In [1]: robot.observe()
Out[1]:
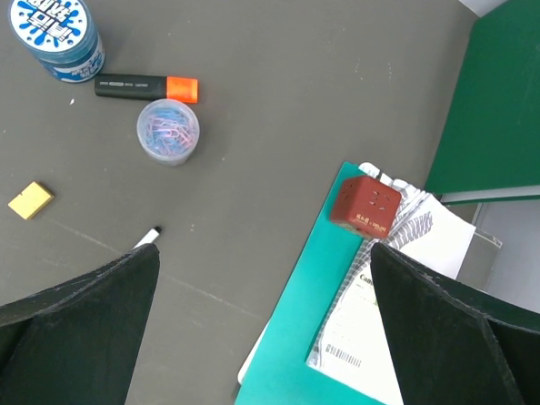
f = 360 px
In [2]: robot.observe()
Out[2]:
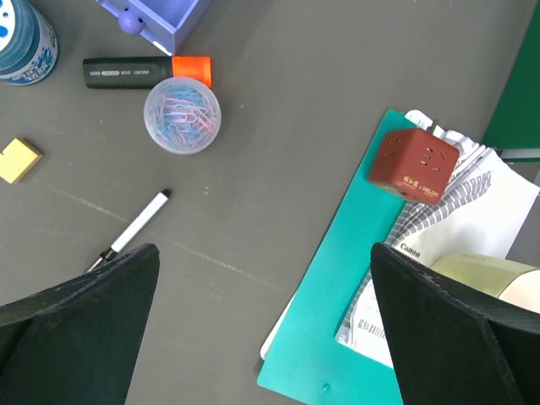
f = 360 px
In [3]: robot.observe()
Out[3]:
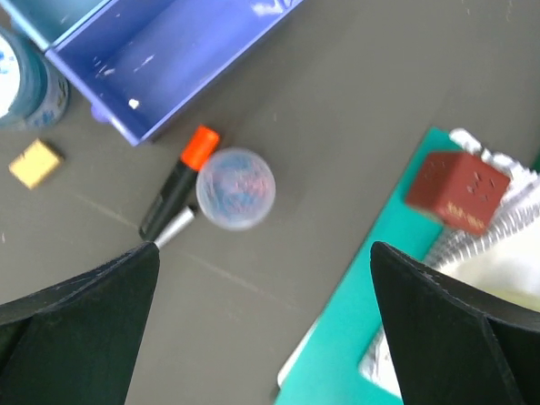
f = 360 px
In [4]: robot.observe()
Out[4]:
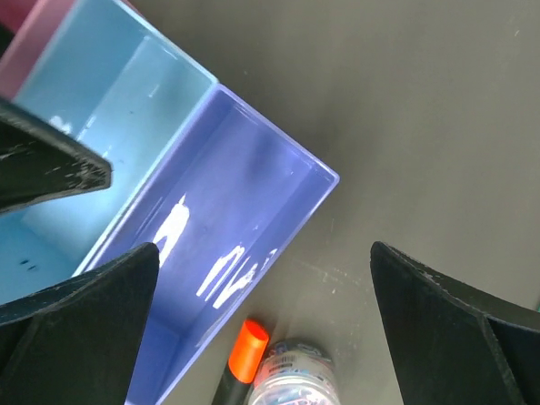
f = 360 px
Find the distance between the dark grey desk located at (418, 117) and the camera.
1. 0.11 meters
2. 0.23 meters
2
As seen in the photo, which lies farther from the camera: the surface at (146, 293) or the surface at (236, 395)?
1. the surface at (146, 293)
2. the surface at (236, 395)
2
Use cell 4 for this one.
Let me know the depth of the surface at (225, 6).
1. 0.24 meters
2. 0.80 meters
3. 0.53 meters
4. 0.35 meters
1
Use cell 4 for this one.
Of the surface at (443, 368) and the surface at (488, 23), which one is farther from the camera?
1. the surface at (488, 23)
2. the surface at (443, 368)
1
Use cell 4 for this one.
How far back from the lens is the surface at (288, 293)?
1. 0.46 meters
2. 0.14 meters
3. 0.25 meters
3
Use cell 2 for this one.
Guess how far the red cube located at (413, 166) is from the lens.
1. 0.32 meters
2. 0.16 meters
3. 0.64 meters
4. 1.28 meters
1
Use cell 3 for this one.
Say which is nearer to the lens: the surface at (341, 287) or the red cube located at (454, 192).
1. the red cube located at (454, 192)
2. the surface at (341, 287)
1
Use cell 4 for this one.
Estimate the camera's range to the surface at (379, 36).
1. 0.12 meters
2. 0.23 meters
2
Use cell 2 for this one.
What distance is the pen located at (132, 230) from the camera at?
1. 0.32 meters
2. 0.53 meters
1
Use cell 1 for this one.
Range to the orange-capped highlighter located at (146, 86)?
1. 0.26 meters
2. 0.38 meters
2
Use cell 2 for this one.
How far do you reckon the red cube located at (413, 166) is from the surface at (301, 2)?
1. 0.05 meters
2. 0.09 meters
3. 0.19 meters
3
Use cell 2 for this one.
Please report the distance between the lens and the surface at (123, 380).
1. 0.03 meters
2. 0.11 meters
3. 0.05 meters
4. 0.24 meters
2
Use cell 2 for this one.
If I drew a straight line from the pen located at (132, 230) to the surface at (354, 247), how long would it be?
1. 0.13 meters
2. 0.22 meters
2
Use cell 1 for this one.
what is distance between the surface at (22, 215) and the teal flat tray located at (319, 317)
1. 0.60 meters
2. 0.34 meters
2
